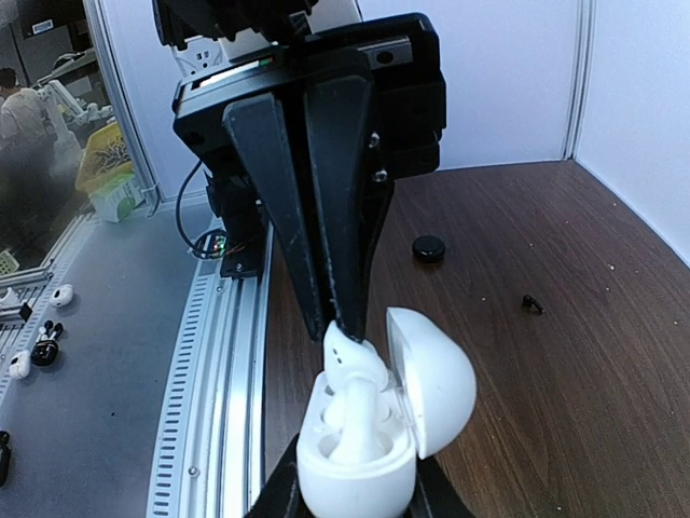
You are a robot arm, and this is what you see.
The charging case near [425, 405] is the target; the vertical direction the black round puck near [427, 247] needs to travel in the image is down.
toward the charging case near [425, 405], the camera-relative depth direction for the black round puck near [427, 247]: closer
